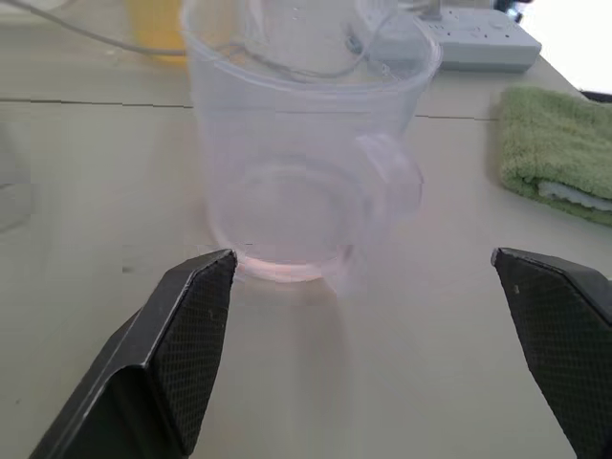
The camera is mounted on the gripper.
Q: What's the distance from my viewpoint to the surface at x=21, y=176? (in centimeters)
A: ~19.7 centimeters
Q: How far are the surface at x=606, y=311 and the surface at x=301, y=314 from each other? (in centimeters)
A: ~12.2 centimeters
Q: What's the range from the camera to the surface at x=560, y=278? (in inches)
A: ~2.8 inches
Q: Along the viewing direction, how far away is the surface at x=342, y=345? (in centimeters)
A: ~16.4 centimeters
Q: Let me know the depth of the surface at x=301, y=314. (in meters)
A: ~0.171 meters
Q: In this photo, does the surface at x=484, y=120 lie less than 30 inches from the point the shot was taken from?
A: yes
